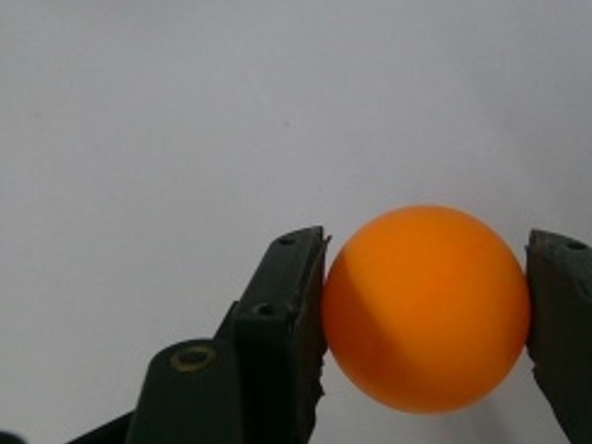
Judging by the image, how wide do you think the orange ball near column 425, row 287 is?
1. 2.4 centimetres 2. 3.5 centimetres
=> 2
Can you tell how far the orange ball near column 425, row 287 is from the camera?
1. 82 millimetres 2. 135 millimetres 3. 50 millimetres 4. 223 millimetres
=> 1
